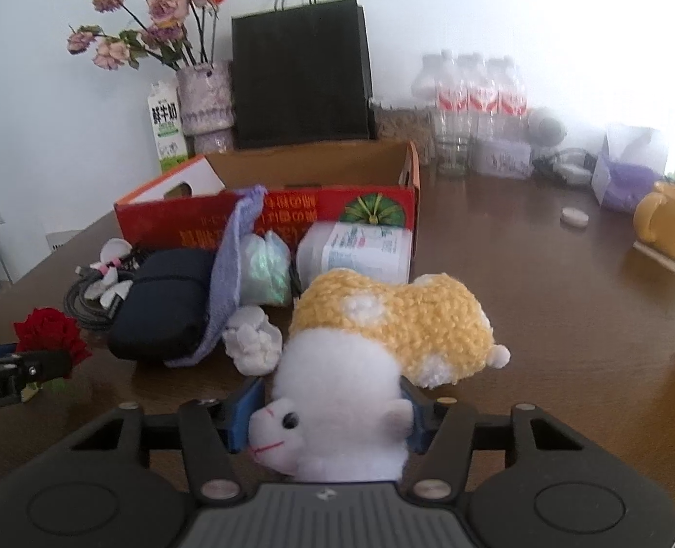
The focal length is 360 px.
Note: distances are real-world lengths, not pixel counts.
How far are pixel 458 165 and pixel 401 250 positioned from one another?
0.400m

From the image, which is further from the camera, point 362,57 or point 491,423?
point 362,57

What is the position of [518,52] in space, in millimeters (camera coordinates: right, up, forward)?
(366, 455, 562)

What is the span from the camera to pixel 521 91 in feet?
1.895

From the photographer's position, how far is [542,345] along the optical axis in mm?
225

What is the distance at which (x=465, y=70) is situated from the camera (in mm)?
592

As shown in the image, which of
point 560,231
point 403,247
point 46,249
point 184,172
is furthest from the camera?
point 46,249

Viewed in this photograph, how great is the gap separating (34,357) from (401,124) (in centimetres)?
62.3

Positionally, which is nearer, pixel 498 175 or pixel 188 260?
pixel 188 260

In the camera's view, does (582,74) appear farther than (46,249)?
No

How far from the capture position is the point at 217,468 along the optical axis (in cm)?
5.9

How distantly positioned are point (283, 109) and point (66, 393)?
1.944 ft

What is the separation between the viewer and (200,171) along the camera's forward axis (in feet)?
1.708

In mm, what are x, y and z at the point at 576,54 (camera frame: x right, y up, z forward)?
(498, 468, 525)

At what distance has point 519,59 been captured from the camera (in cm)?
57.0

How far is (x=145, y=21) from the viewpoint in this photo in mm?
639

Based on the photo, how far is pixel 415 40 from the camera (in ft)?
1.981

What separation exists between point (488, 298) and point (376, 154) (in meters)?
0.303

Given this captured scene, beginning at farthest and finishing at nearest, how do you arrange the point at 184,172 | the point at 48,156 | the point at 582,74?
the point at 48,156
the point at 582,74
the point at 184,172

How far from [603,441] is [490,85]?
2.158 feet

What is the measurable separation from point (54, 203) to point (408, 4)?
49.74 inches

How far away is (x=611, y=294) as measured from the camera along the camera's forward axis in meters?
0.266

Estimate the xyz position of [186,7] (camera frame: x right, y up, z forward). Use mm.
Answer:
(-268, 494, 481)
